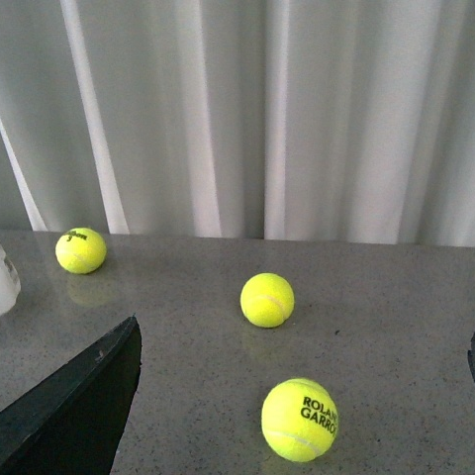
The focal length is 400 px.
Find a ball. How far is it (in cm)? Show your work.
Pixel: (300, 416)
Opposite edges: (265, 437), (334, 402)
Apparent span = sqrt((334 - 265)^2 + (437 - 402)^2) = 77 px
Actual span: about 6.6 cm
Depth = focal length * actual span / apparent span = 400 * 6.6 / 77 = 34.3 cm
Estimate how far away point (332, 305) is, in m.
0.547
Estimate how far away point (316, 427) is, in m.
0.330
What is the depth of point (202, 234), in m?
0.733
